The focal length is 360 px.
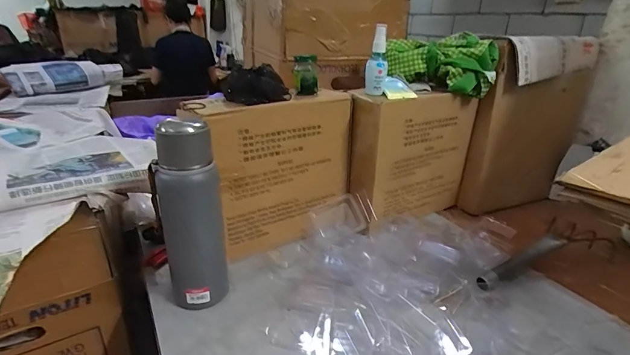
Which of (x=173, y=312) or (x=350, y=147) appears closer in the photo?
(x=173, y=312)

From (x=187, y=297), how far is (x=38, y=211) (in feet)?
0.780

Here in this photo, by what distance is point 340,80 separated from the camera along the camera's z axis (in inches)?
35.30

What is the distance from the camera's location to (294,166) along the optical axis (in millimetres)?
653

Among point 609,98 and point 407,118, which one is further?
point 609,98

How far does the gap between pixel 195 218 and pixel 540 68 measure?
2.382ft

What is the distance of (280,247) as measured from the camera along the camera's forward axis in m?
0.692

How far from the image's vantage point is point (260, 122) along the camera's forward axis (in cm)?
57.6

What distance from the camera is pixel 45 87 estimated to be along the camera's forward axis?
1.321m

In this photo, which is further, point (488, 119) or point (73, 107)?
point (73, 107)

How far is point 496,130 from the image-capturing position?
0.784 metres

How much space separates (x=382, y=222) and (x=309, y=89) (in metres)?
0.300

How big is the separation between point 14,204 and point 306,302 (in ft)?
1.418

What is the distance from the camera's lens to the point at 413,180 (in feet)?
2.443

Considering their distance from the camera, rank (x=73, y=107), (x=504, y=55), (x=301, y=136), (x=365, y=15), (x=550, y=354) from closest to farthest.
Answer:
1. (x=550, y=354)
2. (x=301, y=136)
3. (x=504, y=55)
4. (x=365, y=15)
5. (x=73, y=107)

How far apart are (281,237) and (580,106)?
79.3cm

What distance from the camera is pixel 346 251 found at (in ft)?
2.150

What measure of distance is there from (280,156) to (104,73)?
114.9 centimetres

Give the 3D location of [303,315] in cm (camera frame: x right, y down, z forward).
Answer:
(-1.7, 20.4, 53.1)

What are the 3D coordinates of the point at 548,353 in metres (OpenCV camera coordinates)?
(0.310, 0.234, 0.477)

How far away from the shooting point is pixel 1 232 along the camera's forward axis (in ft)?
1.515

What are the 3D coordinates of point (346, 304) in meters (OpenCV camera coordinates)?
(0.047, 0.190, 0.538)

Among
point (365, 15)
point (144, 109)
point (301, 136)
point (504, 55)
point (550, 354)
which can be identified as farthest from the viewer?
point (144, 109)
